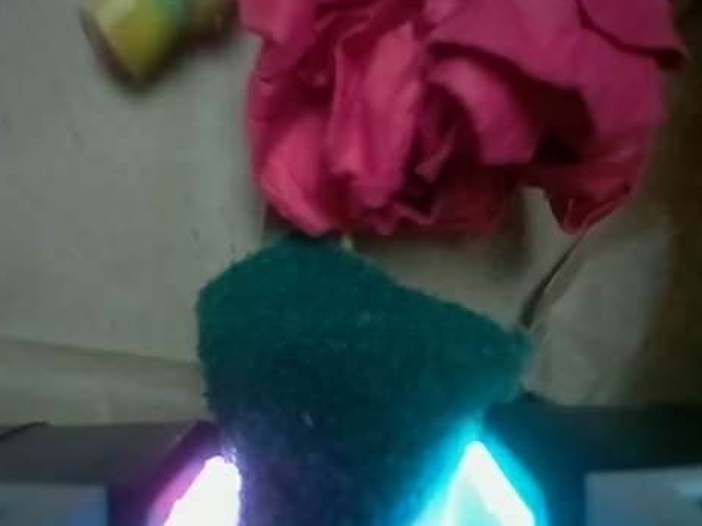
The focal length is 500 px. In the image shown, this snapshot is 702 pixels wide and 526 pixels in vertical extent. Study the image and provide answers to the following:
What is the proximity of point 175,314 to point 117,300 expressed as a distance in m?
0.011

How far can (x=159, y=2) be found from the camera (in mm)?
78

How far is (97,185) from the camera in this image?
0.284ft

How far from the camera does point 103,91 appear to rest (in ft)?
0.281

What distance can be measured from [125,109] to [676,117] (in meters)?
0.112

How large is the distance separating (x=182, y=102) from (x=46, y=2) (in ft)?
0.092

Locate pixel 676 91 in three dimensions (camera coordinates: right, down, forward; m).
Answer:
(0.070, -0.037, 0.106)

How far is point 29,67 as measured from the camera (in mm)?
80

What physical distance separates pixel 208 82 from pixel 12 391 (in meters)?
0.066

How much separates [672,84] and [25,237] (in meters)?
0.132

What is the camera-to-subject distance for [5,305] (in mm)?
81

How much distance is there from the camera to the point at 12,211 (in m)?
0.081

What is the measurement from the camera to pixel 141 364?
0.298ft

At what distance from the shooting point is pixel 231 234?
0.096 metres

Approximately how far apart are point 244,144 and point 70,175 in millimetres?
32

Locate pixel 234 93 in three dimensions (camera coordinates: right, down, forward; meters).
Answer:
(-0.022, -0.032, 0.094)

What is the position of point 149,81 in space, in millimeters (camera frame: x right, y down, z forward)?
(-36, -33, 89)

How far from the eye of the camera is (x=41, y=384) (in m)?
0.084
